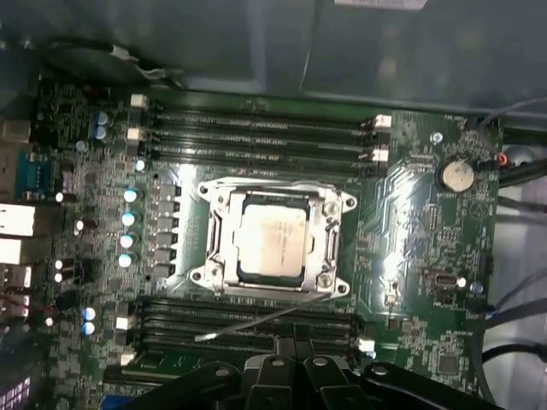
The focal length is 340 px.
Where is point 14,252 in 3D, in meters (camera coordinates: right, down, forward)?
(-0.152, 0.025, 0.195)

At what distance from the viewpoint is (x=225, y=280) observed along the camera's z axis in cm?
21.7

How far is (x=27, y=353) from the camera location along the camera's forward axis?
21.5cm

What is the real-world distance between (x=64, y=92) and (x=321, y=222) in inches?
7.50

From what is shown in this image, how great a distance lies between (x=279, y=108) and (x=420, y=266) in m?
0.14

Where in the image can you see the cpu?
(272, 238)

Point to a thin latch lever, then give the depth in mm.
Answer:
(248,325), 221 mm

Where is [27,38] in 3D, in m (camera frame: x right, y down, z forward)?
(-0.121, -0.084, 0.164)

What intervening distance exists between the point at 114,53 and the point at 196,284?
14.4cm

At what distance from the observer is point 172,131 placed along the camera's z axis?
219 millimetres

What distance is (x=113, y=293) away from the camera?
224mm

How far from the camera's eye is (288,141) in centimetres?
22.0

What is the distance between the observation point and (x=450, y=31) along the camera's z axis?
12.9cm

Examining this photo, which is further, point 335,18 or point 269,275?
point 269,275

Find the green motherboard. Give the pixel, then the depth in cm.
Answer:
[420,256], 22.3 cm

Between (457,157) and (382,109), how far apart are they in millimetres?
57

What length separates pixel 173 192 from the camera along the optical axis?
217 millimetres

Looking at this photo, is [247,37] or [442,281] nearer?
[247,37]

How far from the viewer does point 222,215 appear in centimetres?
22.1

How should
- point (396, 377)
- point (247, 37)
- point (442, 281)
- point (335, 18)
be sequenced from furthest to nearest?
point (442, 281)
point (247, 37)
point (335, 18)
point (396, 377)
